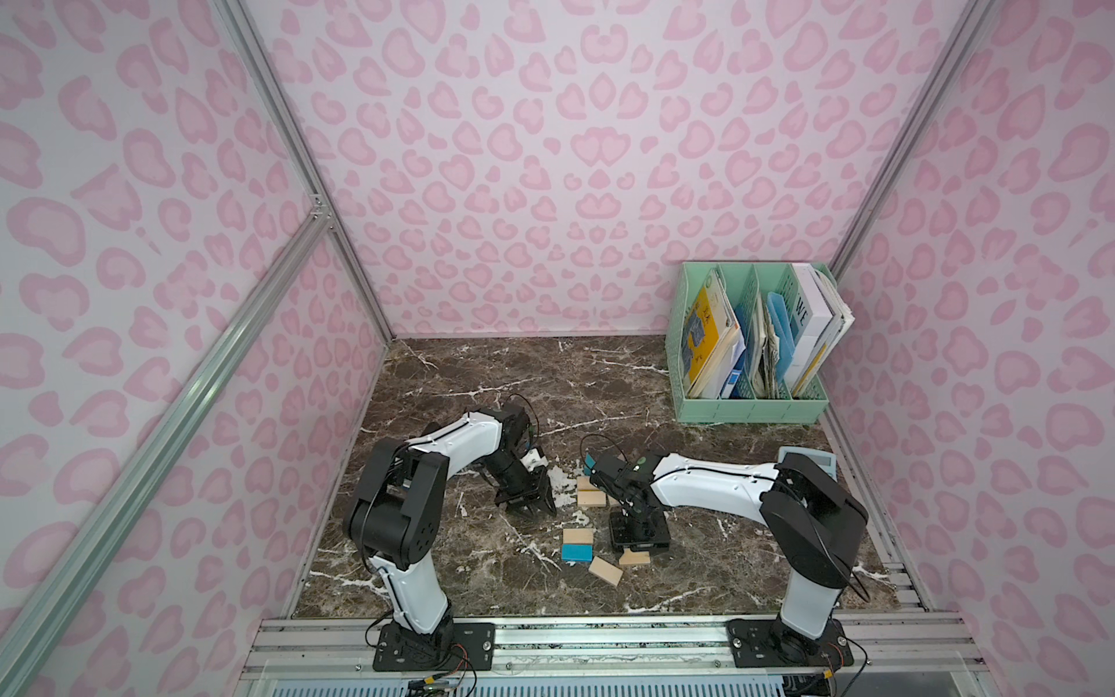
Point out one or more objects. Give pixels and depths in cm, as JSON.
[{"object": "wooden block above teal", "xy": [571, 536], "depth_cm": 86.8}, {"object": "aluminium front rail", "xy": [890, 649], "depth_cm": 74.5}, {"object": "white book", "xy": [820, 318], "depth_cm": 90.1}, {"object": "teal rectangular block", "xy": [569, 552], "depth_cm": 85.5}, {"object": "green file organizer", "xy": [752, 341], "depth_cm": 94.0}, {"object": "blue folder", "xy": [782, 326], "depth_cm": 90.4}]
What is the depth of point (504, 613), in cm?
78.9
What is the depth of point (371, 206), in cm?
97.7
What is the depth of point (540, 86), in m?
0.813
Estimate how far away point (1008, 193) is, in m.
0.694
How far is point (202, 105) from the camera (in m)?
0.671
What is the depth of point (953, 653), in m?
0.740
